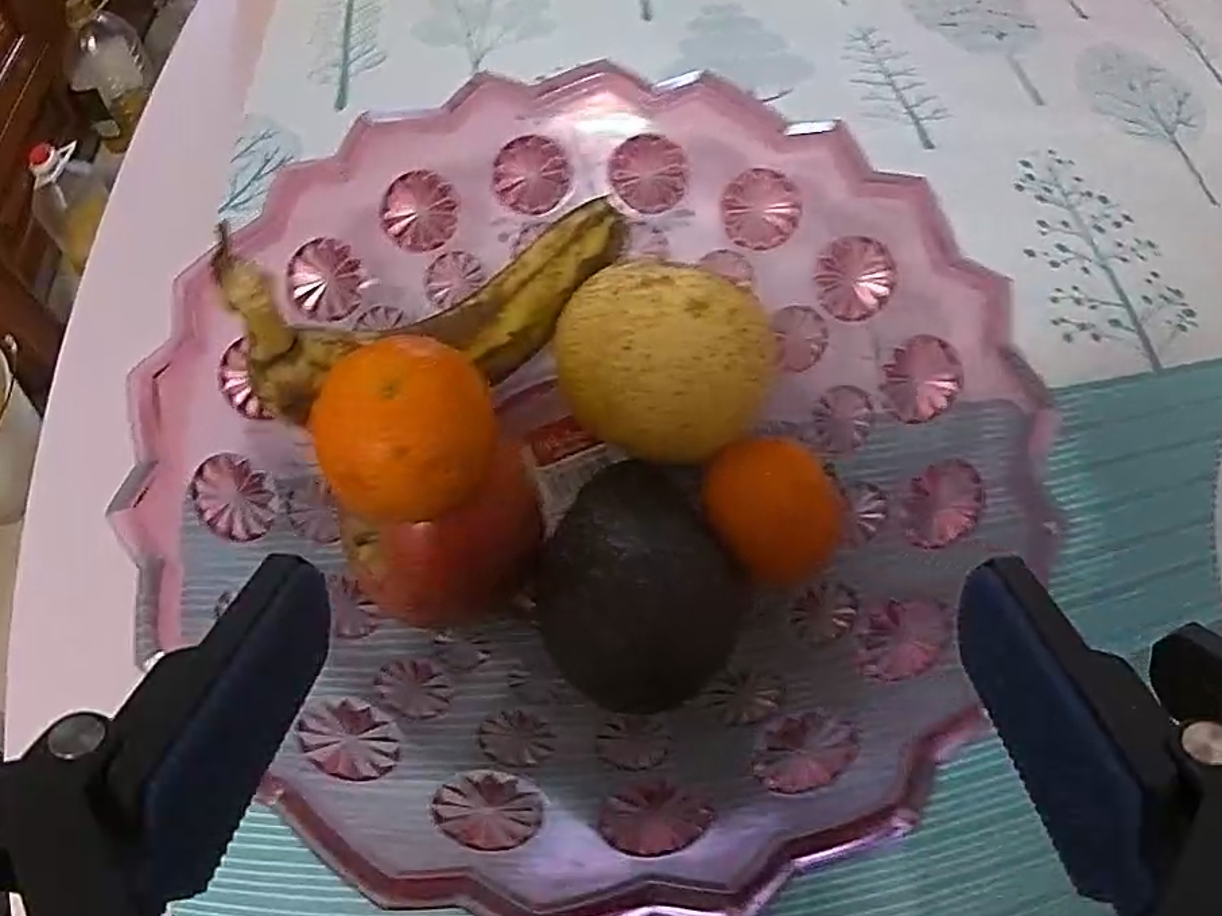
Would it be a mistake to describe the red apple at (452, 559) as being to the left of the dark avocado at (640, 586) in this photo?
Answer:
No.
Tapping the red apple at (452, 559) on its right side as the camera sees it: will that move the red apple at (452, 559) away from the dark avocado at (640, 586)?
Answer:
Yes.
Which of the browned banana at (492, 290) or the dark avocado at (640, 586) leaves more empty space between itself and the top of the image?
Answer:
The dark avocado.
